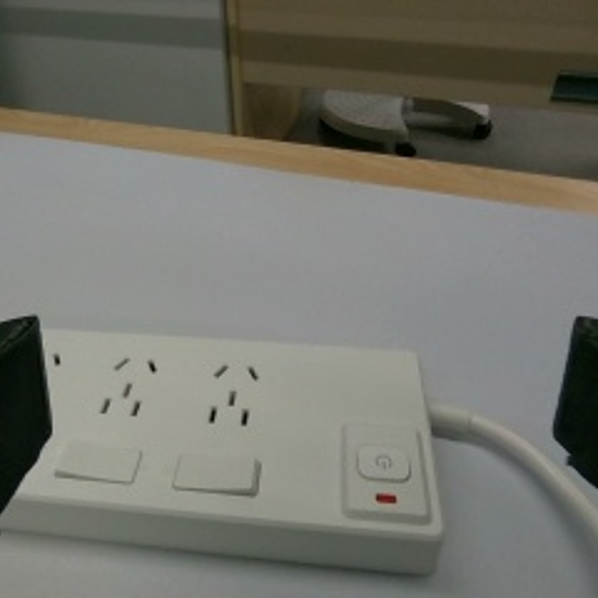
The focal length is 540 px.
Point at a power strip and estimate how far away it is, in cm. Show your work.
Location: (242, 449)
Endpoints: (219, 552), (240, 343)
Size in pixels = √((240 - 219)² + (552 - 343)²) = 210 px
Actual size ≈ 8.5 cm
Depth = focal length × actual size / size in pixels = 540 × 8.5 / 210 = 21.9 cm
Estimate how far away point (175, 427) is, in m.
0.209
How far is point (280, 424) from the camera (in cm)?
20.8
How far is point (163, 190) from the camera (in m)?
0.406
